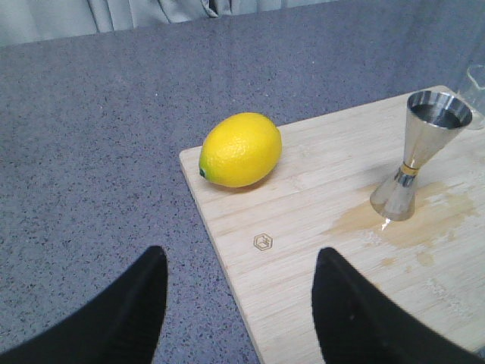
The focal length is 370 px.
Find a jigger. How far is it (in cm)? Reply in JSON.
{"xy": [436, 117], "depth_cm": 29.5}
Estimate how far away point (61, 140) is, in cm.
43.9
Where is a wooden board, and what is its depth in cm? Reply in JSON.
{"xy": [425, 261], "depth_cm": 32.4}
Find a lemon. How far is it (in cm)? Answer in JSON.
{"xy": [241, 149], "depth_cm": 33.2}
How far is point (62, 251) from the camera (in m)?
0.338
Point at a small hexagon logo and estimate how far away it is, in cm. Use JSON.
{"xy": [263, 242], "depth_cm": 33.0}
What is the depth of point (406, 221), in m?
0.352
